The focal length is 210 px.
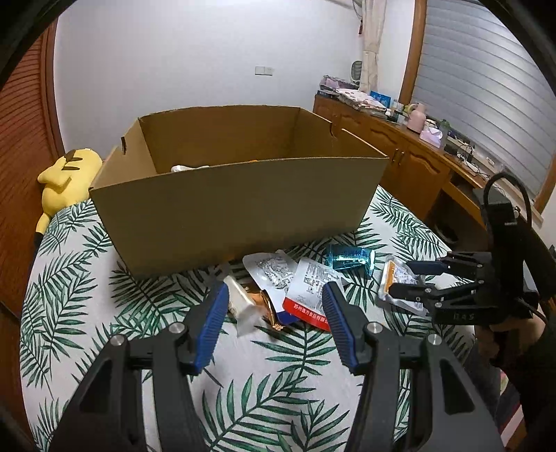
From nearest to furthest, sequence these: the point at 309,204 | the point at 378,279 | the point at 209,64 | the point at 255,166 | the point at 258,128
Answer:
the point at 255,166
the point at 309,204
the point at 378,279
the point at 258,128
the point at 209,64

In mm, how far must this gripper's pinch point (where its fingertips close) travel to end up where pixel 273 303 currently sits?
58

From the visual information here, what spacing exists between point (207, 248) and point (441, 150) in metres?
1.587

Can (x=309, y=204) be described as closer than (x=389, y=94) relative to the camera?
Yes

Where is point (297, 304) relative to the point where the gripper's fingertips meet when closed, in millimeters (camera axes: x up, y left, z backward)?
(-33, -20, -57)

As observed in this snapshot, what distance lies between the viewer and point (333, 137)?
304 millimetres

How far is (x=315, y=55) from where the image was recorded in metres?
1.579

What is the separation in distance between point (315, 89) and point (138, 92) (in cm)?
172.1

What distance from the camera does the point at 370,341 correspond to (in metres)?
0.071

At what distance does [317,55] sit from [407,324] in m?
2.337

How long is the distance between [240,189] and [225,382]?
6.51 inches

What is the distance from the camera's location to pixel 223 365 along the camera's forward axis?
155 millimetres

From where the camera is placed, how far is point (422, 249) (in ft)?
0.970

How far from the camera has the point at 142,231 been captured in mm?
159

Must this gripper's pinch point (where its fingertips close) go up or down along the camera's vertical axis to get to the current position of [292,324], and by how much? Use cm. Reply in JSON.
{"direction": "down", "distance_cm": 5.6}

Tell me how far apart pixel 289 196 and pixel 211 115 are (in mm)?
238

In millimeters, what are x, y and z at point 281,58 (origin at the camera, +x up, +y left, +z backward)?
(1606, -45, -1512)

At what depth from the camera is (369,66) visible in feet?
4.653

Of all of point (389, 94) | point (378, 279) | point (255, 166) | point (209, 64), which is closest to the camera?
point (255, 166)

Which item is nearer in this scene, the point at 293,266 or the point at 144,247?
the point at 144,247

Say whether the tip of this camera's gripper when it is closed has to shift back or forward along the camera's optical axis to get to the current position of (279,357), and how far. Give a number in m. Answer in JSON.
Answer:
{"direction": "forward", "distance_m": 0.037}

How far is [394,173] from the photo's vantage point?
4.373 ft

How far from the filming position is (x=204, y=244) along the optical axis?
0.202 metres

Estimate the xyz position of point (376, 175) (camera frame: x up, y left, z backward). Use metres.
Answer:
(0.066, -0.120, -0.232)

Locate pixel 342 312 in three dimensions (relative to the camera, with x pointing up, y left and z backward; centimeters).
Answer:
(-3.8, -3.0, -9.0)

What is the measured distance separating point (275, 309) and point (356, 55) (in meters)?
2.636

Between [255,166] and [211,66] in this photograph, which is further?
[211,66]
